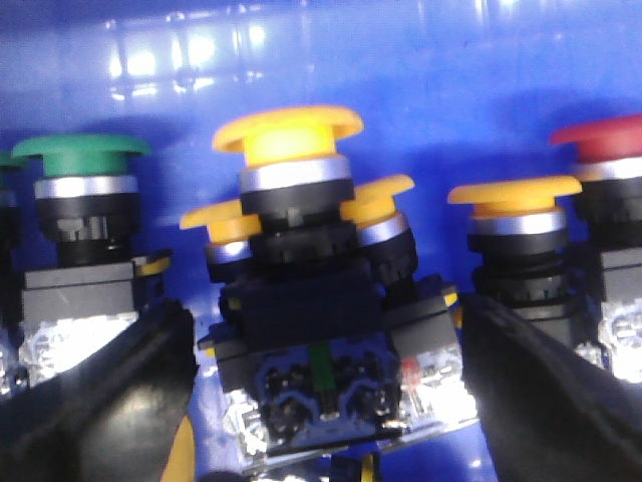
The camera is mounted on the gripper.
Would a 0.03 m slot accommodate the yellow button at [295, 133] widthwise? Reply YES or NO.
YES
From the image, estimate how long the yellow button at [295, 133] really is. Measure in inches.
That's around 1.5 in.
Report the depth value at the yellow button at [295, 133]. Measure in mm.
Roughly 119 mm.
